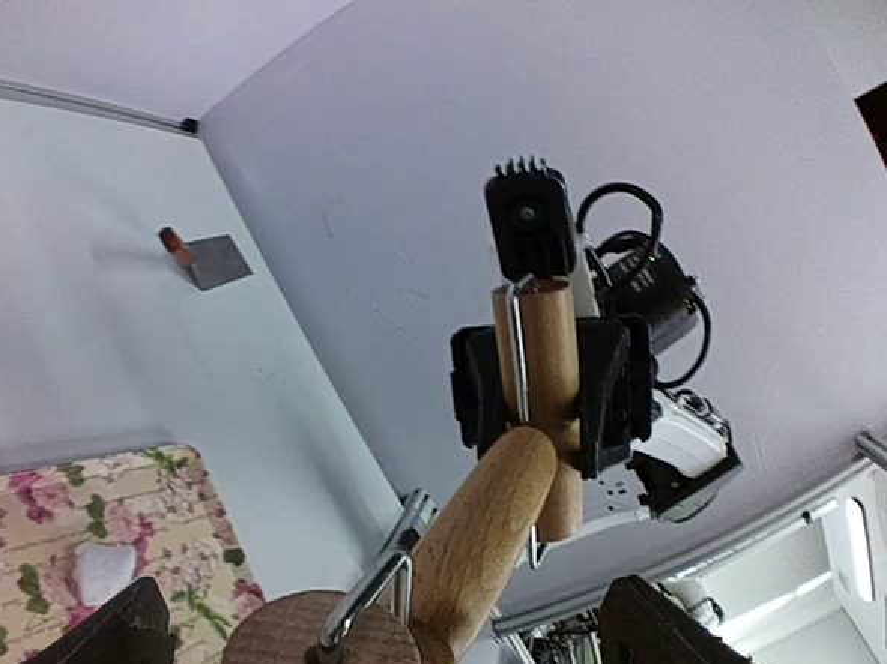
Please say whether the wooden rolling pin at (547, 316) appears left or right of the floral tray at (3, 534) in the photo.
(A) left
(B) right
Answer: (B)
In the camera image, is the floral tray at (3, 534) up or down from the wooden rolling pin at (547, 316)?
(A) up
(B) down
Answer: (B)
Does the wooden rolling pin at (547, 316) have to move farther from or closer to the camera to get to the floral tray at (3, 534)?
(A) closer
(B) farther
Answer: (B)
